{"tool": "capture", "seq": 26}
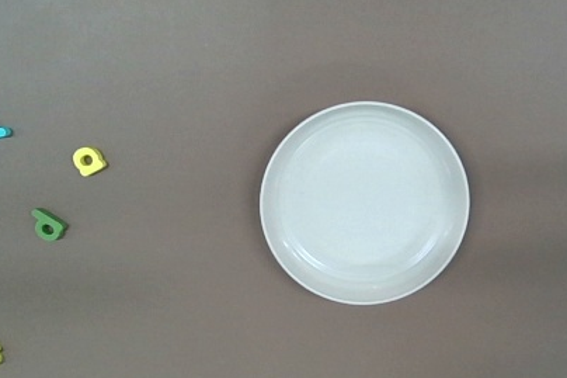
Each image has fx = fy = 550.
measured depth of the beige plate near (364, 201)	53 cm
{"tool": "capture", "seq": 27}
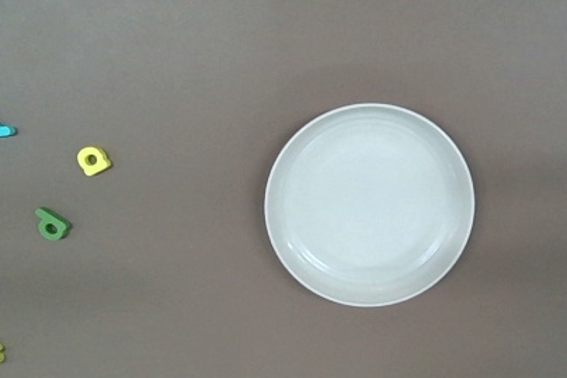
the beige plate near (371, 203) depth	53 cm
